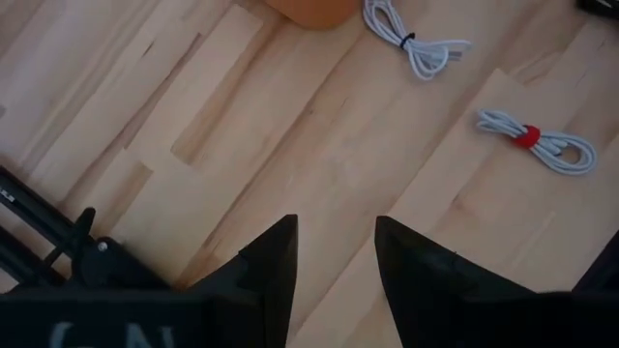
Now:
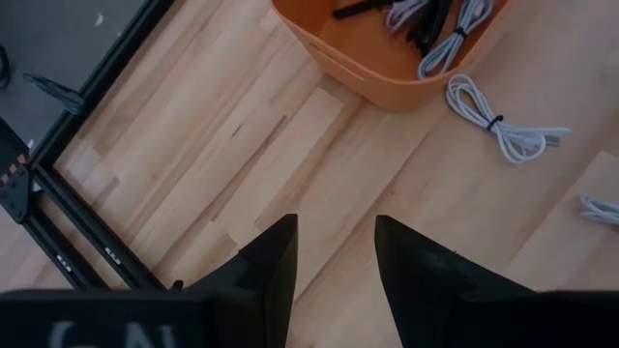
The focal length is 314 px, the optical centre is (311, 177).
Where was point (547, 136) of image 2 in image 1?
[452, 51]
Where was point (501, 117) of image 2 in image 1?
[413, 35]
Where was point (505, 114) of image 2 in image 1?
[416, 32]
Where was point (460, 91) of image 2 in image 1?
[376, 9]
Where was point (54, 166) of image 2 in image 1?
out of view
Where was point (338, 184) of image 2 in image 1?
[259, 104]
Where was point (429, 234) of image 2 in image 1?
[347, 150]
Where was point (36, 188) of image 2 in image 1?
out of view
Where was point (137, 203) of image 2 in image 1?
[33, 133]
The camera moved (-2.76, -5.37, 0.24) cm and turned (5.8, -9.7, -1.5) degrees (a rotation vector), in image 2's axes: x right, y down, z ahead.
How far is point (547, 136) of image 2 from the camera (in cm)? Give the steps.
In image 1: (452, 51)
Lens distortion: small
Without the rotation = (452, 51) rotated by (-5.8, 9.7, 1.5) degrees = (518, 81)
Disparity in y = 81 - 136 = -55 px
Pixels from centre = 81 - 177 = -96 px
Depth = (focal length * move down - pixels from centre * move ahead) / disparity = (314 * (-5.37) - (-96) * 0.24) / (-55) = (-1686.18 - (-23.04)) / (-55) = -1663.14 / (-55) = 30.2 cm
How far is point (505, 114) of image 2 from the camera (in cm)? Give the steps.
In image 1: (416, 32)
Lens distortion: small
Without the rotation = (416, 32) rotated by (-5.8, 9.7, 1.5) degrees = (477, 63)
Disparity in y = 63 - 114 = -51 px
Pixels from centre = 63 - 177 = -114 px
Depth = (focal length * move down - pixels from centre * move ahead) / disparity = (314 * (-5.37) - (-114) * 0.24) / (-51) = (-1686.18 - (-27.36)) / (-51) = -1658.82 / (-51) = 32.5 cm
